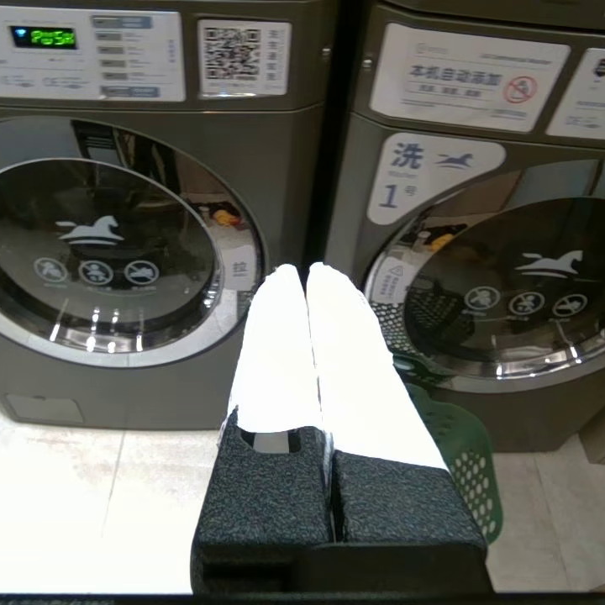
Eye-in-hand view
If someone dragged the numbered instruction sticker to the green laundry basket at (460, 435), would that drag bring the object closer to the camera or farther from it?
farther
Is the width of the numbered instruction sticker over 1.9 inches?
yes
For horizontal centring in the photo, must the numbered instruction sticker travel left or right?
left
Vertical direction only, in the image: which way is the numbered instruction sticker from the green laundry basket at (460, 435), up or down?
up
